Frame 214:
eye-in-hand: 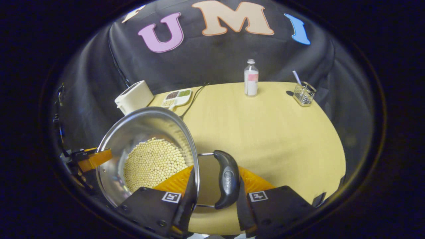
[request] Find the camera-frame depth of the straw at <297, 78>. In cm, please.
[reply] 33.9 centimetres.
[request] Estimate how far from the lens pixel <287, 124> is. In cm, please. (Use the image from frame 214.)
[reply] 32.6 centimetres.
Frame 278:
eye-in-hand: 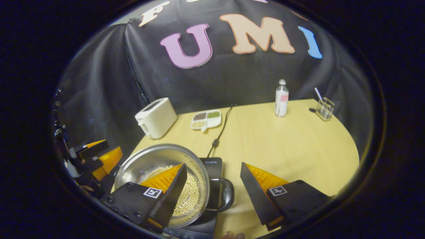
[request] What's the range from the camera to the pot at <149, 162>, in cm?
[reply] 25.4 centimetres.
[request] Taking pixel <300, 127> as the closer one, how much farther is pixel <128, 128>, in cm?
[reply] 12.9 centimetres.
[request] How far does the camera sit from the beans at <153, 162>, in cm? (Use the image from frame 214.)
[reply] 18.0 centimetres.
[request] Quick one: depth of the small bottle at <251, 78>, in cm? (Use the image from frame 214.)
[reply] 39.1 centimetres.
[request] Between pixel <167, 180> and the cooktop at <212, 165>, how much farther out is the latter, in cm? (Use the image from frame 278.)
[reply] 17.7 centimetres.
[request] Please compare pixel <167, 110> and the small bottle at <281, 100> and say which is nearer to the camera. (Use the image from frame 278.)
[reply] The small bottle at <281, 100>.
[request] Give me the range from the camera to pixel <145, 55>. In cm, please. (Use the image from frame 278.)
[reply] 44.0 centimetres.
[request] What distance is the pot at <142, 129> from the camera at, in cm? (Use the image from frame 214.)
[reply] 20.5 centimetres.
